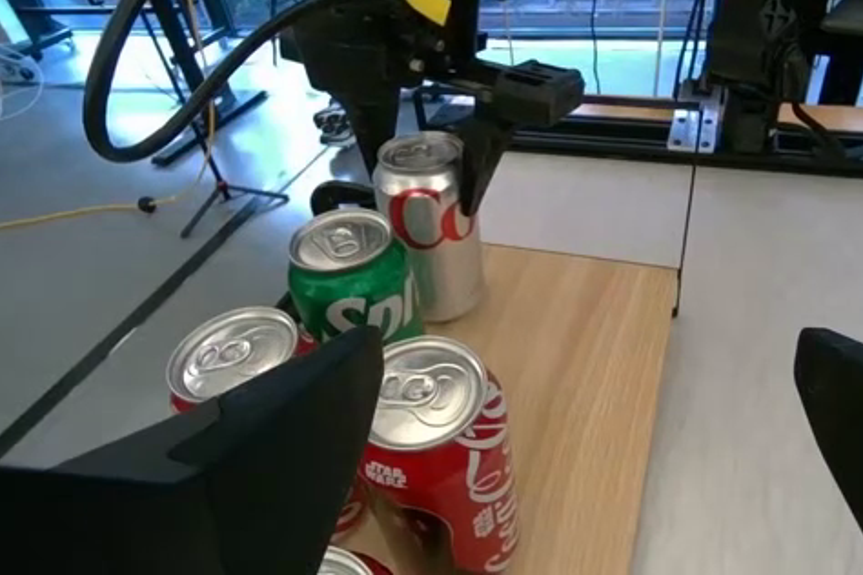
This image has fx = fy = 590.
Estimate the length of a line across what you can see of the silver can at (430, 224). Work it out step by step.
True size ~ 12.9 cm
Edges: (411, 134), (450, 319)
Apparent size = sqrt((450 - 411)**2 + (319 - 134)**2) = 189 px
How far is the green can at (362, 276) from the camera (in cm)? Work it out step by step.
True size ~ 5.9 cm
Edges: (290, 290), (408, 268)
Apparent size = sqrt((408 - 290)**2 + (290 - 268)**2) = 120 px
Depth = focal length * true size / apparent size = 590 * 5.9 / 120 = 29.0 cm
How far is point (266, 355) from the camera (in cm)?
24.1
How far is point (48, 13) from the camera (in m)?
3.42
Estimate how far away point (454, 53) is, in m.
0.32
